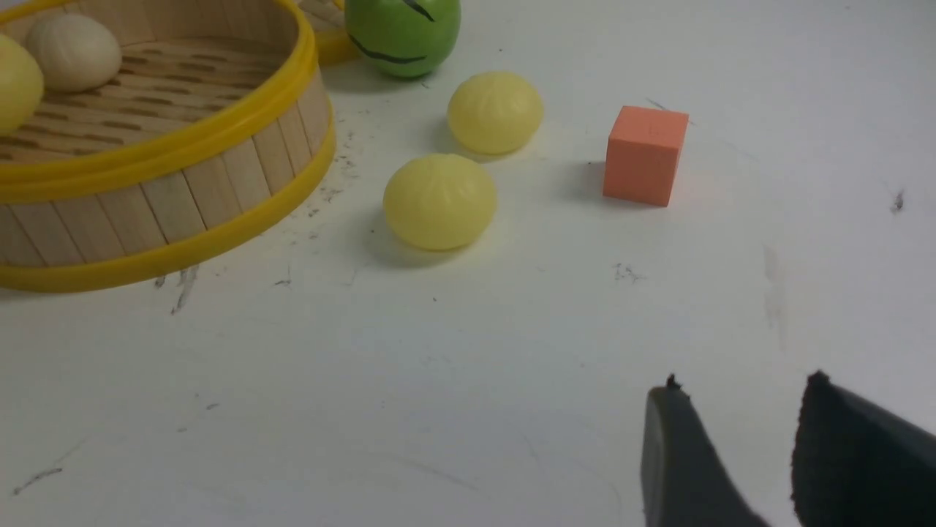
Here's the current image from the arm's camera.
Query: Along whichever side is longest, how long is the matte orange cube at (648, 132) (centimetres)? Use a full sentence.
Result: The overall length of the matte orange cube at (648, 132) works out to 4.8 cm.
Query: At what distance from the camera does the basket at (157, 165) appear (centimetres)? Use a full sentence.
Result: The distance from the camera to the basket at (157, 165) is 28.7 cm.
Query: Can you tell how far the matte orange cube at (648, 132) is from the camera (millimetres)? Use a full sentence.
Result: The camera sees the matte orange cube at (648, 132) at a depth of 328 mm.
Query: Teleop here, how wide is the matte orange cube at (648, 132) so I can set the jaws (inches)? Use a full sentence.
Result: Width-wise, the matte orange cube at (648, 132) comes in at 1.3 in.
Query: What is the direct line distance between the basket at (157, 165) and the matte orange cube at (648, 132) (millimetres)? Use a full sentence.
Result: The distance of the basket at (157, 165) from the matte orange cube at (648, 132) is about 226 mm.
